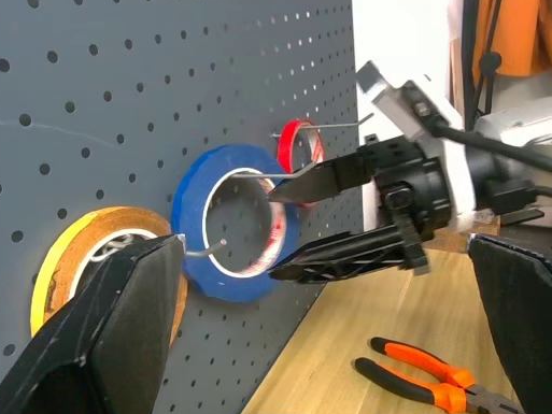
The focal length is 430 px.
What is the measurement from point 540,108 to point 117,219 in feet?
0.860

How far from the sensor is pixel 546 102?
266mm

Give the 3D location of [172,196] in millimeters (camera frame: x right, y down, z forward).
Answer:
(-69, -7, 289)

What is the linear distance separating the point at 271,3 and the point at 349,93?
0.625 ft

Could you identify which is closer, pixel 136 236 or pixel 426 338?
pixel 136 236

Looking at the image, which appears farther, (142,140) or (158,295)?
(142,140)

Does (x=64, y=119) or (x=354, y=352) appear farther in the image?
(x=354, y=352)

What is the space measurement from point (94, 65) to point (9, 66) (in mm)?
46

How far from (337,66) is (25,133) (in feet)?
1.196

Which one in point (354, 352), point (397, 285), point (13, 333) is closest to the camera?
point (13, 333)

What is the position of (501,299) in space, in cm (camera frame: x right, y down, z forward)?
(4.9, 2.0, 8.9)

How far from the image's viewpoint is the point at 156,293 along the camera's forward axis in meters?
0.086

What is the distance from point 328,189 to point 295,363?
0.630 ft

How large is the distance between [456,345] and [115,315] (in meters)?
0.425

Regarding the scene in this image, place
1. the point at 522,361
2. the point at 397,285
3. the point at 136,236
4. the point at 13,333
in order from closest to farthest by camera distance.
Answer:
the point at 522,361, the point at 13,333, the point at 136,236, the point at 397,285

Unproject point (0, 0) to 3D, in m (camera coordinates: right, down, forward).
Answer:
(-0.121, -0.091, 0.191)

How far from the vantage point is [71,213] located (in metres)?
0.227

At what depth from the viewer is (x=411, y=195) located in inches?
9.62

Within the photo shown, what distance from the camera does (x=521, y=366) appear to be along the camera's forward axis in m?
0.080

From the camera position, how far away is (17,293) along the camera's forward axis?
20.9 cm

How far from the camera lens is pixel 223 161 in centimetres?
29.5

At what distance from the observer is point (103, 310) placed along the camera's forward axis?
6.9 centimetres

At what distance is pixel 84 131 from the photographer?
232 millimetres
